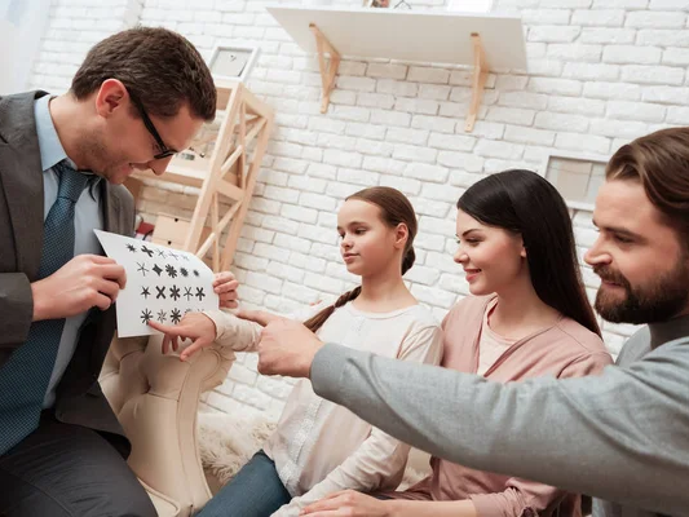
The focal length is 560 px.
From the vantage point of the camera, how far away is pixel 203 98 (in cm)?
125

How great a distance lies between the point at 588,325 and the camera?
1.28m

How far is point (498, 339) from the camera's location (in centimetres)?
131

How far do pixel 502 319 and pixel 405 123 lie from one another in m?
1.46

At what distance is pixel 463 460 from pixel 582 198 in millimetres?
1771

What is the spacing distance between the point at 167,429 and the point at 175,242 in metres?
1.44

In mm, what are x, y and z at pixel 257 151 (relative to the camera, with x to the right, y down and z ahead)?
(-434, -535, 2800)

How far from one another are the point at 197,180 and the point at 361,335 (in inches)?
58.9

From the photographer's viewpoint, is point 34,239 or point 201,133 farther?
point 201,133

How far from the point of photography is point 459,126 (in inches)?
97.1

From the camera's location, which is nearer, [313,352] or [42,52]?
[313,352]

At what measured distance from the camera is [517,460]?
733 millimetres

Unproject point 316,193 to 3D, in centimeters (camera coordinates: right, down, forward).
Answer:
(-14, -32, 274)

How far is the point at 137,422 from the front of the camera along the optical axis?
1440 millimetres

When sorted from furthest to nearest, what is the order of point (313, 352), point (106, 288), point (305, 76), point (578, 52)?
point (305, 76), point (578, 52), point (106, 288), point (313, 352)

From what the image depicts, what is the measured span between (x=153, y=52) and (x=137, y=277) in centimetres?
48

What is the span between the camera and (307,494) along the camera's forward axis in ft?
4.06

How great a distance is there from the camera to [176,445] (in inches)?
55.2

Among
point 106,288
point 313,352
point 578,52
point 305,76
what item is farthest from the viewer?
point 305,76

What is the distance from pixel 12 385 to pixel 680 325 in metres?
1.26

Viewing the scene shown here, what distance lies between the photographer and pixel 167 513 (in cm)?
128

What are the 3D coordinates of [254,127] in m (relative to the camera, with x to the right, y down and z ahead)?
(-0.45, -0.66, 2.80)

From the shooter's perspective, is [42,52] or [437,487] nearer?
[437,487]
